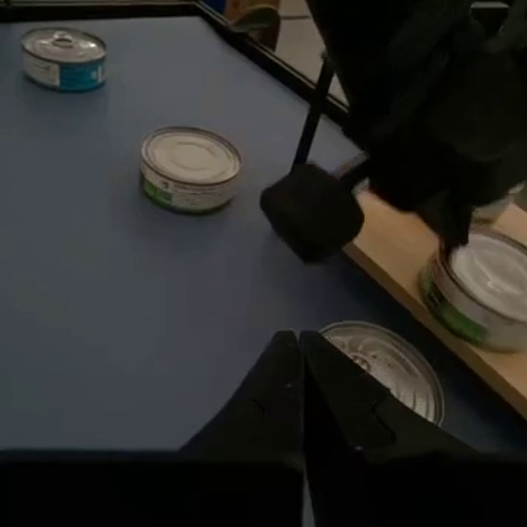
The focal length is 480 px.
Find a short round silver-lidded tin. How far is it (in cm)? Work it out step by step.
Pixel: (385, 356)
Opposite edges: (345, 322), (444, 406)
Size in pixels = sqrt((444 - 345)^2 + (406 - 322)^2) = 130 px
Actual size: about 7.5 cm
Distance from the camera = focal length * actual size / size in pixels = 480 * 7.5 / 130 = 27.7 cm
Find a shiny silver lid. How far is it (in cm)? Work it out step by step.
Pixel: (60, 44)
Opposite edges: (22, 45), (104, 45)
Size in pixels = 104 - 22 = 82 px
Actual size: about 8.1 cm
Distance from the camera = focal length * actual size / size in pixels = 480 * 8.1 / 82 = 47.4 cm
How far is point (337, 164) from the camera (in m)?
0.503
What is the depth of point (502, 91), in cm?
19.8
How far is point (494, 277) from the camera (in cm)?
29.8
